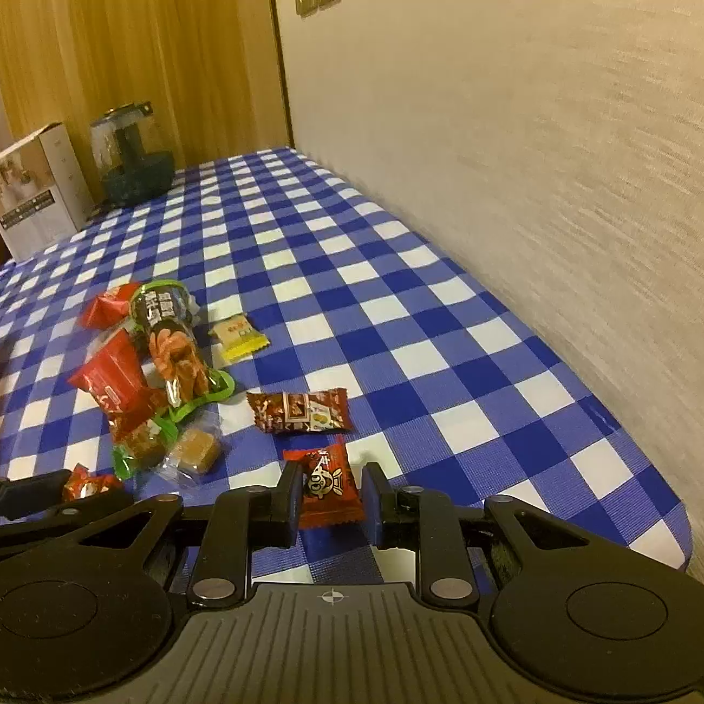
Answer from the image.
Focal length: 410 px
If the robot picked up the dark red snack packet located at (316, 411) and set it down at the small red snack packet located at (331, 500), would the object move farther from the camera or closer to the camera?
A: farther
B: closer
B
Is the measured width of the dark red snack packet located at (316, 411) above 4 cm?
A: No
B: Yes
A
